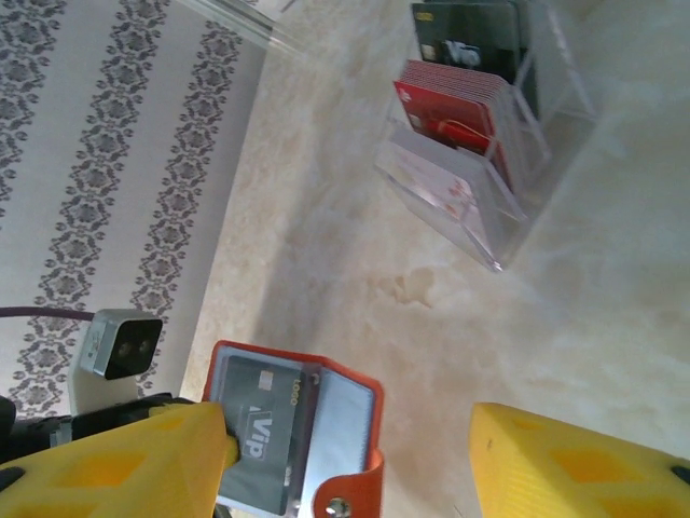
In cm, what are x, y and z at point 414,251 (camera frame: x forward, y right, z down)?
(30.7, 5.0, -0.8)

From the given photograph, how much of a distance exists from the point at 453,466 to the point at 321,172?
321mm

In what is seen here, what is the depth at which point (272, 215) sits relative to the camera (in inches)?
21.76

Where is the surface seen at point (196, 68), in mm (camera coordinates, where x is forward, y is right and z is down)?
(762, -269, -353)

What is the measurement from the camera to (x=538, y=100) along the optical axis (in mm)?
197

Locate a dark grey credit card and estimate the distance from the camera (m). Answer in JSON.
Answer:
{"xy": [253, 432], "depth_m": 0.257}

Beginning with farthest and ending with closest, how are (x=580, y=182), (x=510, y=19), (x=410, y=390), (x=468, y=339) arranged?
1. (x=410, y=390)
2. (x=468, y=339)
3. (x=580, y=182)
4. (x=510, y=19)

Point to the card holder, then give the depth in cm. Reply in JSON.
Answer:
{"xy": [345, 416], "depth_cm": 21.6}

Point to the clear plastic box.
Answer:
(474, 119)

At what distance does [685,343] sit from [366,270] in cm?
22.2

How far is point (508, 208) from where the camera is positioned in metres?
0.22

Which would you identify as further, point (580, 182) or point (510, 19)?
point (580, 182)

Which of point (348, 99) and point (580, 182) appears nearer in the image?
point (580, 182)

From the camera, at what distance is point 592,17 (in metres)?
0.23

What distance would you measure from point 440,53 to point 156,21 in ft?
2.23

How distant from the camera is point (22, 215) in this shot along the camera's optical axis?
64.0 centimetres

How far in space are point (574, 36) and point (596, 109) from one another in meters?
0.05

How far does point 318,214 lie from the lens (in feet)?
1.46

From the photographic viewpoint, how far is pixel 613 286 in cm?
19.0

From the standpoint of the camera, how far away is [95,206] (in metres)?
0.69
